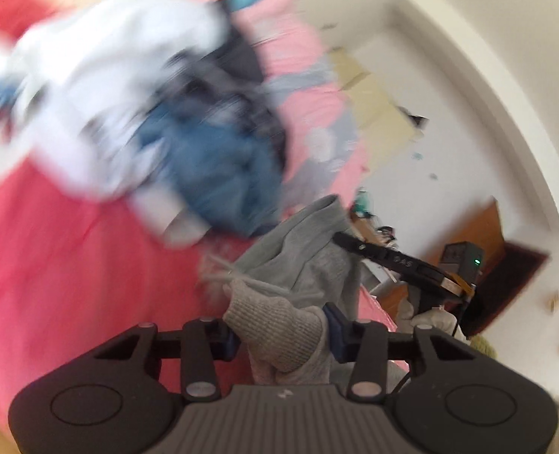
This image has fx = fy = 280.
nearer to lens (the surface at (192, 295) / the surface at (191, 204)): the surface at (192, 295)
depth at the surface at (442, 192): 262.8 cm
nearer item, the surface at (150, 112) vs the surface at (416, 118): the surface at (150, 112)
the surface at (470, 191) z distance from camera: 259.8 cm
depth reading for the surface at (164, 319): 17.5 cm
